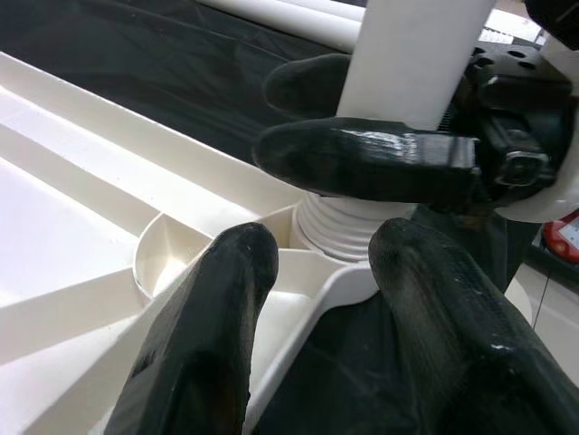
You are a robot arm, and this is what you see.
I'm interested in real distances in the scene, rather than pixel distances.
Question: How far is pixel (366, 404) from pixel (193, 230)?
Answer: 10.7 centimeters.

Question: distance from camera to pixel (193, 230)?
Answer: 17.1 centimeters.

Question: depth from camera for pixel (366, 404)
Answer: 15.4 centimeters.

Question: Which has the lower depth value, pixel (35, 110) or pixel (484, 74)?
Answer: Pixel (484, 74).

